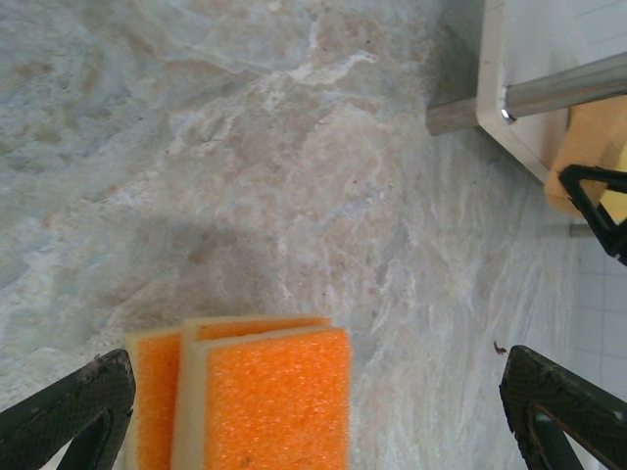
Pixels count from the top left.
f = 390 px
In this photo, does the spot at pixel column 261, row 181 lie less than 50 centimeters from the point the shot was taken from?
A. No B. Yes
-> B
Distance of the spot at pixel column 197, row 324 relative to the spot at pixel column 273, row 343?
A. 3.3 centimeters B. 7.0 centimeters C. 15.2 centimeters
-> A
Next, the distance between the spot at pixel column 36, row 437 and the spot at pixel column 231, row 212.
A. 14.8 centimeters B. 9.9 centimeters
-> A
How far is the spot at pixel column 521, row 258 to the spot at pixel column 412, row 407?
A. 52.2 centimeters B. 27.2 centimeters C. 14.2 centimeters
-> B
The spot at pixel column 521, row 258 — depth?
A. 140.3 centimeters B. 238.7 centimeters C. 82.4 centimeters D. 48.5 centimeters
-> D
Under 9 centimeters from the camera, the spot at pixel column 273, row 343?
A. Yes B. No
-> B
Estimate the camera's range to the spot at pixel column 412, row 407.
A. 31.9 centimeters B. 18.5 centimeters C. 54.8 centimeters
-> A
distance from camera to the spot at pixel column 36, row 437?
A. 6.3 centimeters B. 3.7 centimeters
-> A
